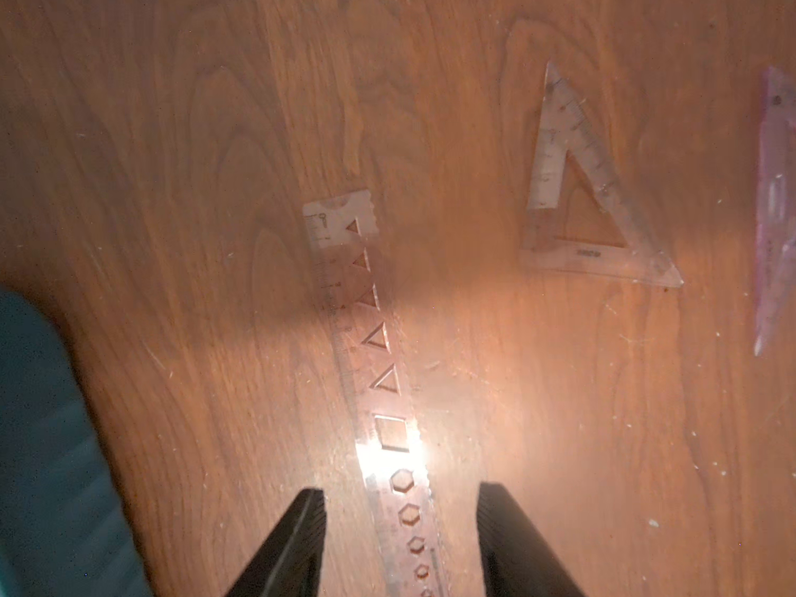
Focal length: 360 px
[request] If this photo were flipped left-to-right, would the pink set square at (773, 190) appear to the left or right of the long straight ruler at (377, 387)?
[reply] left
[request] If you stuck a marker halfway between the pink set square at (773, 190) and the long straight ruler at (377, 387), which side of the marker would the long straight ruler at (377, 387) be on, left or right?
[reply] left
